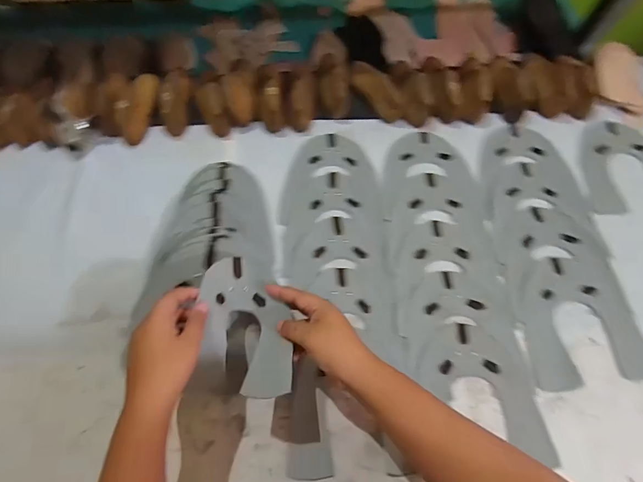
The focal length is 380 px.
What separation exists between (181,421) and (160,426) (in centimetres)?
13.6

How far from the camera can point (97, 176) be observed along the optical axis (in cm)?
59.1

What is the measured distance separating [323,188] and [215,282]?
0.237 metres

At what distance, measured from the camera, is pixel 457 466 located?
31.6 cm

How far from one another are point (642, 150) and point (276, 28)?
75.5 cm

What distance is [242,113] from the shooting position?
0.599 metres

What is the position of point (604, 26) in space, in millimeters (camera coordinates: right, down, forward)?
(609, -464, 873)

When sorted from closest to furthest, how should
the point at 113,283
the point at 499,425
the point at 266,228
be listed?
1. the point at 499,425
2. the point at 266,228
3. the point at 113,283

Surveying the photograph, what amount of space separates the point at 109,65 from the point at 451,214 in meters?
0.641

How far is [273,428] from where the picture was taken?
44.3cm

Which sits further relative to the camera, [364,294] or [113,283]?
[113,283]

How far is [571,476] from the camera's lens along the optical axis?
44.2 centimetres

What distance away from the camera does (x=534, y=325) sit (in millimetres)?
512

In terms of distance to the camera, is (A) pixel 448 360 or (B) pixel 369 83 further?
(B) pixel 369 83

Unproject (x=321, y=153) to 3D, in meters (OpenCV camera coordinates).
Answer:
(-0.001, -0.138, 0.604)

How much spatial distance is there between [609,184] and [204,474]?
2.243 feet

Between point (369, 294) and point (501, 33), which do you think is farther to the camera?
point (501, 33)

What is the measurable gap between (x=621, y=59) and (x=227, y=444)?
2.737ft

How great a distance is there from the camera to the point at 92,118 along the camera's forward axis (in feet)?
1.891

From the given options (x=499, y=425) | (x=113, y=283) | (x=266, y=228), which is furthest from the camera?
(x=113, y=283)

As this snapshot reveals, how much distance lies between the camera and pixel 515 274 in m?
0.541

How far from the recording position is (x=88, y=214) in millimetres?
586

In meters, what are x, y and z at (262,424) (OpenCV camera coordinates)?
(-0.070, 0.215, 0.444)
